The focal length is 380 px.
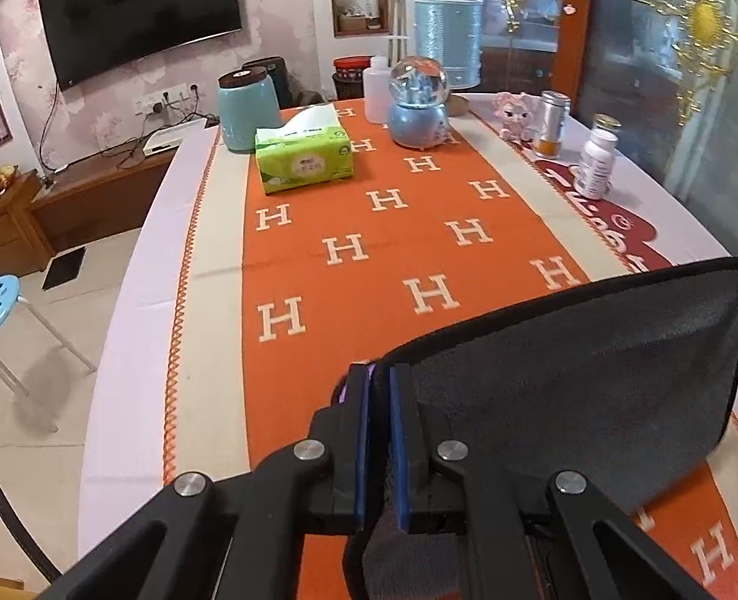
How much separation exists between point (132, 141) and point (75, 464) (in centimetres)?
169.3

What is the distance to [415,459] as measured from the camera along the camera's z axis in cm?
7.5

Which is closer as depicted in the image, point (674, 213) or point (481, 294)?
point (481, 294)

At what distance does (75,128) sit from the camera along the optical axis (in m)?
1.555

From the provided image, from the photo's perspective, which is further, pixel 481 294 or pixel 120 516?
pixel 481 294

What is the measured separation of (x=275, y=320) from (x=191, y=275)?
0.445 feet

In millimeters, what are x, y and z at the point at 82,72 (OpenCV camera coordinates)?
(-1528, -1175, 1314)

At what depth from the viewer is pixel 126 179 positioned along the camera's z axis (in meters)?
1.546

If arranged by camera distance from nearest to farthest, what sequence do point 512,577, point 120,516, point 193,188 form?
point 512,577 < point 120,516 < point 193,188

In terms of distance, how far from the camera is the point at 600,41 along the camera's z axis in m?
0.569

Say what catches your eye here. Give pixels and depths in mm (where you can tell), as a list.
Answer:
- snow globe [418, 108]: 549 mm
- green tissue box [306, 164]: 497 mm
- teal canister [247, 114]: 567 mm
- orange H-patterned runner [374, 244]: 433 mm
- towel [572, 387]

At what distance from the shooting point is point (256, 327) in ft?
1.179

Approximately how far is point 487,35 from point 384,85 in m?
0.824

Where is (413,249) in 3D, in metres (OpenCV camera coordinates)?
(0.051, -0.056, 0.425)

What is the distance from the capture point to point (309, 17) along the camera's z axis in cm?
153.7

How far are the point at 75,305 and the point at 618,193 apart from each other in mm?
2030

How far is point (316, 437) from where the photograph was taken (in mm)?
84

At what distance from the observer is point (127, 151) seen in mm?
1648
